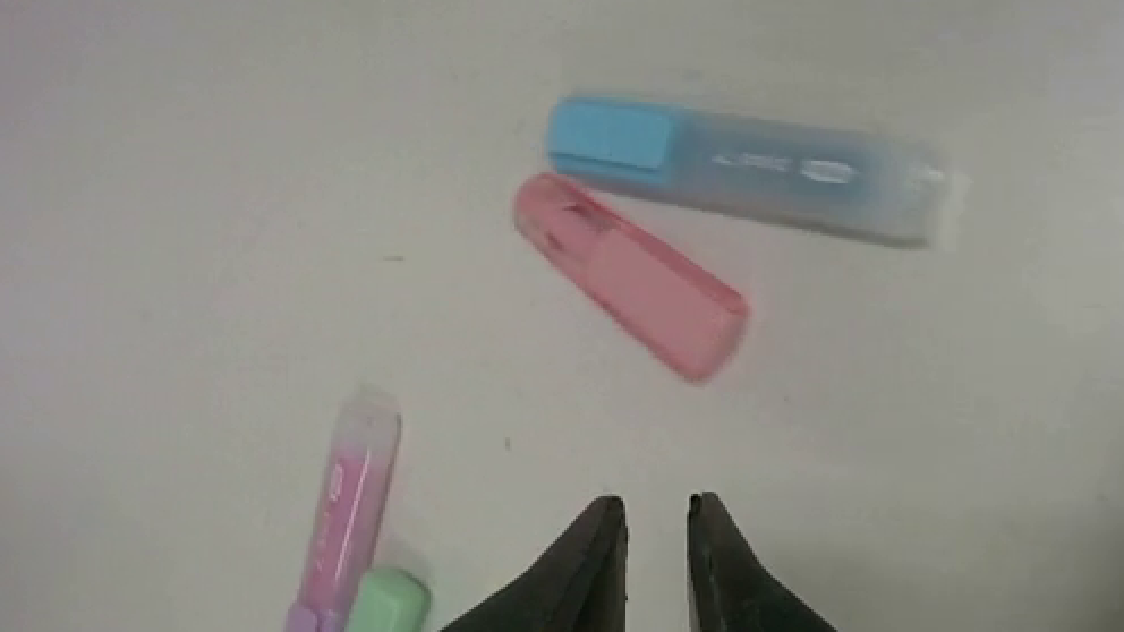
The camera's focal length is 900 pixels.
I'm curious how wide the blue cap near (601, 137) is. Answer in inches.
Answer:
Maybe 0.9 in.
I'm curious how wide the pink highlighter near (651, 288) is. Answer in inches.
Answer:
Maybe 1.0 in.
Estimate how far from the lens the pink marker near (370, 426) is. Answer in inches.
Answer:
12.2 in from the camera.
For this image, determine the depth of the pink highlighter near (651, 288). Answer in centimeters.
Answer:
Estimated at 24.7 cm.
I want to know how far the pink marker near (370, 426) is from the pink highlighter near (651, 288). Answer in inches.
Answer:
It comes to 4.9 in.
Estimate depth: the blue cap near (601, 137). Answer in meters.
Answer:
0.251 m or so.
